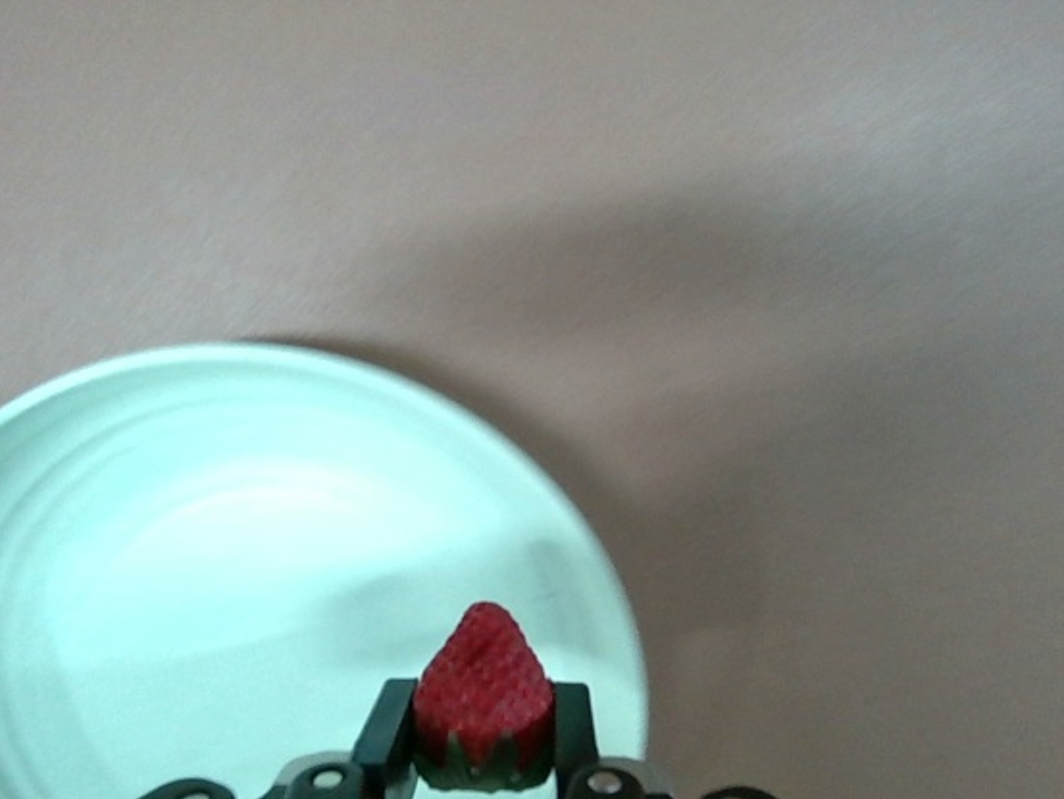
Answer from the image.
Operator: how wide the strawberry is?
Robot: Approximately 27 mm
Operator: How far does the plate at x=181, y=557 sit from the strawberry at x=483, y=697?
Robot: Approximately 107 mm
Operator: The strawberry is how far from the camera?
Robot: Approximately 138 mm
